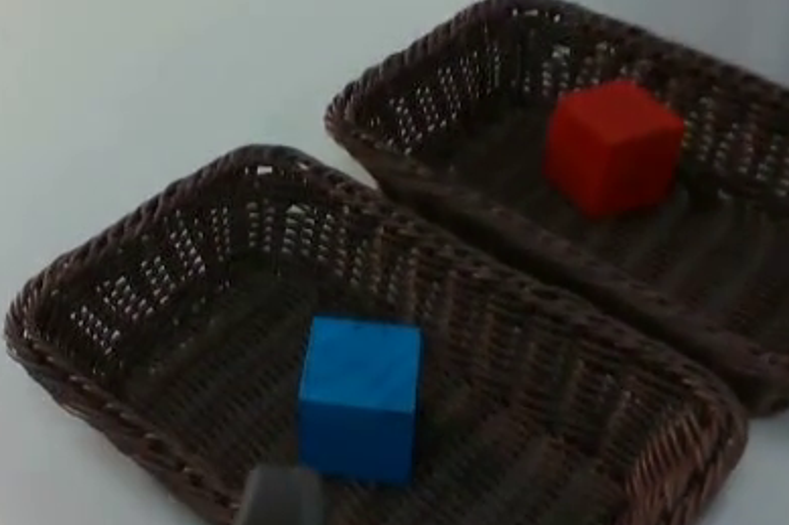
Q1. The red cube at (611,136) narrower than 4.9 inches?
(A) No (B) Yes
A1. B

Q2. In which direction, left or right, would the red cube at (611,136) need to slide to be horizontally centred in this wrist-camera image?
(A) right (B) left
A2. B

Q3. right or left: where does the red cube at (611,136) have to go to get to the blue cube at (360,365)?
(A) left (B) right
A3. A

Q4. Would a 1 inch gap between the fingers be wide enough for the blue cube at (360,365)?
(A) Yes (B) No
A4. B

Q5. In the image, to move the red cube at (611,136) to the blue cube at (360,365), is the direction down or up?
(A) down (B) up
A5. A

